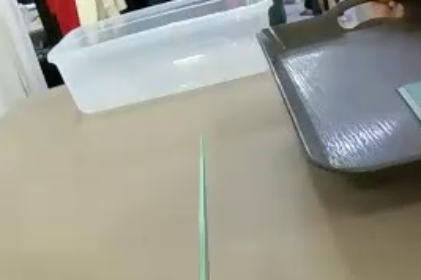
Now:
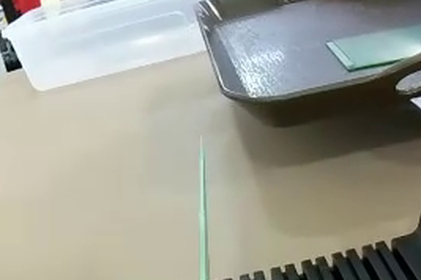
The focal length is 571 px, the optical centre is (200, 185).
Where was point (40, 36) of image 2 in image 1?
[85, 60]
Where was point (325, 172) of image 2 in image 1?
[379, 229]
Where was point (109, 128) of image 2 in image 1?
[161, 164]
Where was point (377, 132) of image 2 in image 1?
out of view
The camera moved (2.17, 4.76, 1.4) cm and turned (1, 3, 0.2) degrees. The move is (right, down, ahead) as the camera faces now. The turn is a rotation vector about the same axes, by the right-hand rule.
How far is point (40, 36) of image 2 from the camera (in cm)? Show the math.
Match in image 1: (85, 60)
Lens distortion: too large to triangulate
Depth ≈ 75.2 cm
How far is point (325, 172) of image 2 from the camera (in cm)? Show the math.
Match in image 1: (379, 229)
Lens distortion: too large to triangulate
Depth ≈ 39.4 cm
